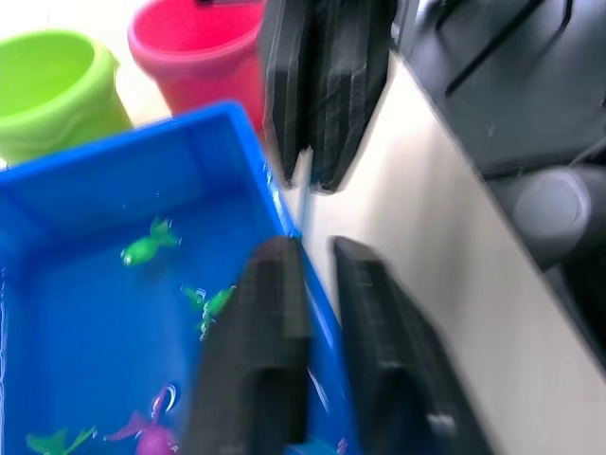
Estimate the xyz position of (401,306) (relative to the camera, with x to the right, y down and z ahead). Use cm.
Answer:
(1.9, 1.4, 6.8)

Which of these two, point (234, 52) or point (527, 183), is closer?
point (234, 52)

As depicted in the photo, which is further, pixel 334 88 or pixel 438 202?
pixel 438 202

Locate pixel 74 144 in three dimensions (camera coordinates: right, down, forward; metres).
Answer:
(-0.151, -0.056, 0.249)

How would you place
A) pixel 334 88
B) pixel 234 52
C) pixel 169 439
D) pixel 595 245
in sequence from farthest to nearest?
pixel 595 245 > pixel 234 52 > pixel 169 439 > pixel 334 88

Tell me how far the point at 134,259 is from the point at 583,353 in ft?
0.957

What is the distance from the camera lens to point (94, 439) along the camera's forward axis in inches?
7.48

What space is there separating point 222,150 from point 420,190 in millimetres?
160

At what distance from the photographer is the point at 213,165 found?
251mm

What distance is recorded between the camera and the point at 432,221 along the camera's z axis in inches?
11.17

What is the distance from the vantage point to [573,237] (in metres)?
0.341

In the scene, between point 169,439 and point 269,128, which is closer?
point 269,128

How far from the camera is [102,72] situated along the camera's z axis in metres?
0.255

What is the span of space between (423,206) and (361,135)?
0.209m

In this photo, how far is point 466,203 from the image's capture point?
29.3 centimetres

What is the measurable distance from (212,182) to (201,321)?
95mm

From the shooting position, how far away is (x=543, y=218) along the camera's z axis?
1.150 feet

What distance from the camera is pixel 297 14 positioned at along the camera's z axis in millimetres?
100

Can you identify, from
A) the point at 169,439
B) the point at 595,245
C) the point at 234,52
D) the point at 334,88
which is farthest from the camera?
the point at 595,245

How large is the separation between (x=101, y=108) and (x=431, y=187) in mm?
253

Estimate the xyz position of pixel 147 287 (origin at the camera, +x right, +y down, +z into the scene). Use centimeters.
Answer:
(-9.7, 3.8, 23.9)

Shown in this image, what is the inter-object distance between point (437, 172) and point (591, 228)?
0.168 m

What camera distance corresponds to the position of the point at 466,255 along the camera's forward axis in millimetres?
269
